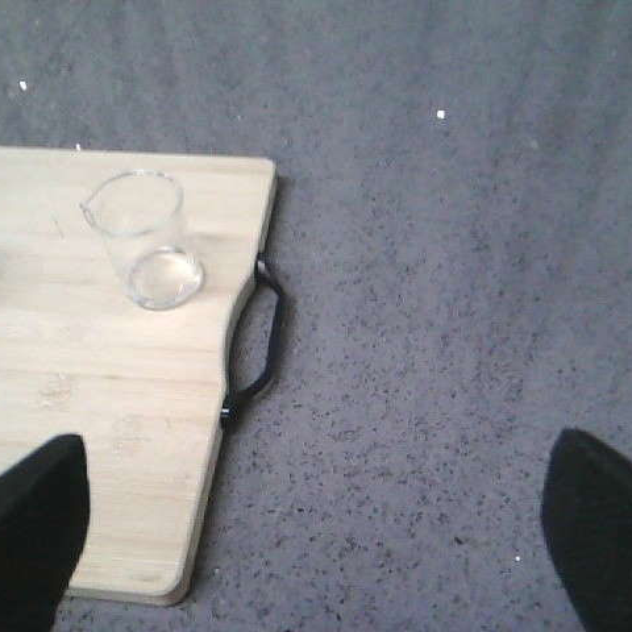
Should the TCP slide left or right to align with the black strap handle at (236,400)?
The answer is left.
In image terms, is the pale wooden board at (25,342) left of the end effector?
Yep.
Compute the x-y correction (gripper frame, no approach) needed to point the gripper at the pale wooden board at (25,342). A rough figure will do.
Aligning the claw with the pale wooden board at (25,342) in gripper coordinates takes 16 cm left and 7 cm down.
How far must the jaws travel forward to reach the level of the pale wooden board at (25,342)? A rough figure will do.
22 cm along the approach axis.
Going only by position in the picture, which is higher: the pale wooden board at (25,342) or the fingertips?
The pale wooden board at (25,342) is higher in the picture.
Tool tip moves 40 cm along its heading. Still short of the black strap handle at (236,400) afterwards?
Nope.
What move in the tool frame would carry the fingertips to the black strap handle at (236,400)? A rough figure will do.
It's 4 cm left, 9 cm down and 18 cm forward.
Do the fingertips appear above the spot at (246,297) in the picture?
Nope.
